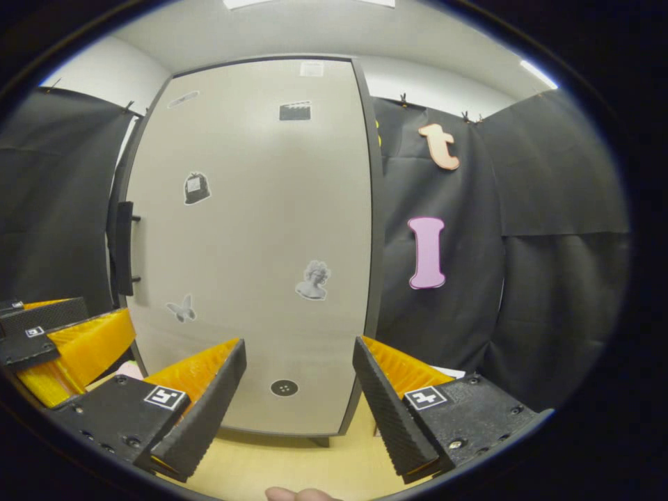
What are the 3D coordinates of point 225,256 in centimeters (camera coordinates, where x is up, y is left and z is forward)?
(-0.6, 10.9, 20.7)

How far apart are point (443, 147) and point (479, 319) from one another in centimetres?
81.6

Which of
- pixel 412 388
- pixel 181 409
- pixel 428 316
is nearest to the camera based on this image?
pixel 181 409

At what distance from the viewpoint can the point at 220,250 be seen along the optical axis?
20.7cm

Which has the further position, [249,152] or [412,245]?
[412,245]

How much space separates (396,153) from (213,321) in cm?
87.5

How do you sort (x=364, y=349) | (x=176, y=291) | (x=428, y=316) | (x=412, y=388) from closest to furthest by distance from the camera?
(x=412, y=388) → (x=364, y=349) → (x=176, y=291) → (x=428, y=316)

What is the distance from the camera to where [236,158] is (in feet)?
0.677

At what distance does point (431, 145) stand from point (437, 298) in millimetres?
690

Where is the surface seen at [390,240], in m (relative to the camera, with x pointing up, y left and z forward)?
(0.040, -0.197, 0.762)

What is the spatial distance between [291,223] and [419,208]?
26.82 inches

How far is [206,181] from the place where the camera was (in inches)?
8.05

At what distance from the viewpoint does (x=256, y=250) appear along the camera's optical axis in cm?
20.9

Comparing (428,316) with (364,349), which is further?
(428,316)

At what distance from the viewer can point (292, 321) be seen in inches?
8.32

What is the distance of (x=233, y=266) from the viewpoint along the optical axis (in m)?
0.208

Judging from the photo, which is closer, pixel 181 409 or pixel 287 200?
pixel 181 409

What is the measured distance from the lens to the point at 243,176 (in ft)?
0.680

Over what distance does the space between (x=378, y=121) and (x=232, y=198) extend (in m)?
0.879

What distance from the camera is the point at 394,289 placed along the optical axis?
751 mm

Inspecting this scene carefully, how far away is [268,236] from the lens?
0.687 feet

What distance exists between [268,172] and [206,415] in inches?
9.04

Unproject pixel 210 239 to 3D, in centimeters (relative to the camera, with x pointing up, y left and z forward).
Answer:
(1.4, 12.7, 20.6)
